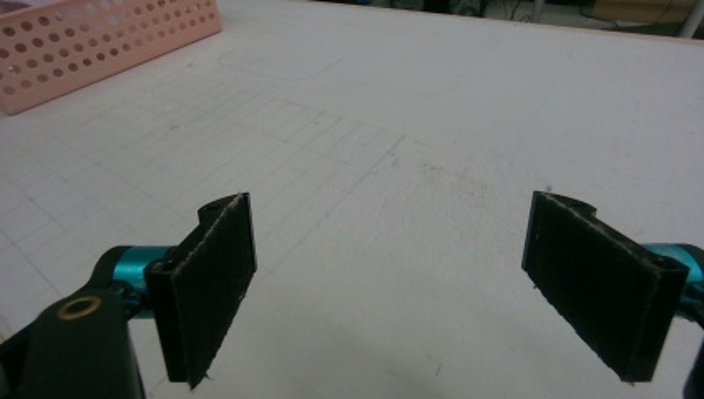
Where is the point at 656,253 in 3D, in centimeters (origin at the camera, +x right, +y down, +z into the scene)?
(5.8, 1.0, 6.8)

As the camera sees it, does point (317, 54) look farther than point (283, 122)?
Yes

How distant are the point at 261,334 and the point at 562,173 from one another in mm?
198

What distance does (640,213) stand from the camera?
0.640 ft

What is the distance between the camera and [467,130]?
268 mm

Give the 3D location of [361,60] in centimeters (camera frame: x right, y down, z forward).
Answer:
(1.0, -14.5, 37.9)

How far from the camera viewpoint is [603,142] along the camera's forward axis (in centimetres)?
24.3

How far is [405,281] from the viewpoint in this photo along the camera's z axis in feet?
0.58

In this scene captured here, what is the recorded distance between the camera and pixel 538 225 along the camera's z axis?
0.09 meters

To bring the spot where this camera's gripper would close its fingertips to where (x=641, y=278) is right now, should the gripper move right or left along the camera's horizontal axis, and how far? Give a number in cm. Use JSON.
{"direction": "right", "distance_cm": 4.3}

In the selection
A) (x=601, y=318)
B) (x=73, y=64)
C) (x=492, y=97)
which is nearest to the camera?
(x=601, y=318)

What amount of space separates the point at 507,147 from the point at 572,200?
173mm

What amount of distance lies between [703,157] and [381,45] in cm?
29.7

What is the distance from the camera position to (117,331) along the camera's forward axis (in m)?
0.06

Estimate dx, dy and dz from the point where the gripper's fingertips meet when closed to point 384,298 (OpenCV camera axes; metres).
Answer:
(0.007, 0.041, 0.059)

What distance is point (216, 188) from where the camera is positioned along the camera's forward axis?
24.4 cm

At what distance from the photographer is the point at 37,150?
11.99 inches

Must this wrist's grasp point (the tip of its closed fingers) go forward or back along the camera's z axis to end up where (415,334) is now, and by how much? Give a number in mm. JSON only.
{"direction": "forward", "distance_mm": 45}

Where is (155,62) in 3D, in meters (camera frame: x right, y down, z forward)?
(-0.236, -0.164, 0.432)

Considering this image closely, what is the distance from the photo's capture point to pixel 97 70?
1.308 feet

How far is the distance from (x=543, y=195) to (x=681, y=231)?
0.15 meters

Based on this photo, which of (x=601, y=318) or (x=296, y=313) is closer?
(x=601, y=318)

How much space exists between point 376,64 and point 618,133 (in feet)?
0.72

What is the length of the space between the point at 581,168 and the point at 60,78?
48.6cm

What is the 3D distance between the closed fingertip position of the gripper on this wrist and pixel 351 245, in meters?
0.09

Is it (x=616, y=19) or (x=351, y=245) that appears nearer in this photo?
(x=351, y=245)

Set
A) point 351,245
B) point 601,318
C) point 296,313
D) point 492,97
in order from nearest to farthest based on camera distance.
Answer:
1. point 601,318
2. point 296,313
3. point 351,245
4. point 492,97
